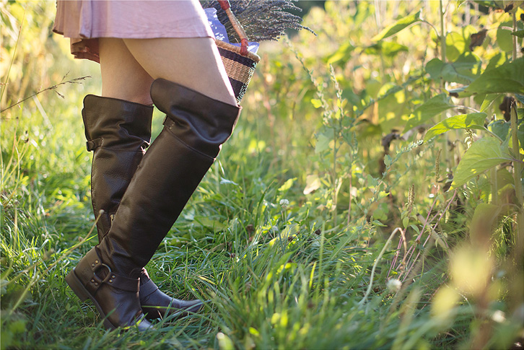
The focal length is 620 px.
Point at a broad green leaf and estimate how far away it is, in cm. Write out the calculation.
Position in the image: (457, 124)
Opposite edges: (424, 136), (487, 115)
Size in pixels = √((487 − 424)² + (136 − 115)²) = 66 px
Real size ≈ 16.5 cm
Depth = focal length × real size / size in pixels = 620 × 16.5 / 66 = 155.0 cm
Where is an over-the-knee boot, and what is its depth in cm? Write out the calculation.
Position in the image: (156, 194)
Opposite edges: (99, 311), (206, 97)
Size in pixels = √((206 − 99)² + (311 − 97)²) = 239 px
Real size ≈ 53.2 cm
Depth = focal length × real size / size in pixels = 620 × 53.2 / 239 = 138.0 cm
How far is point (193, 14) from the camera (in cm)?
132.5
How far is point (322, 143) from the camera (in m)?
1.963
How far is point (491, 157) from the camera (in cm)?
146.0
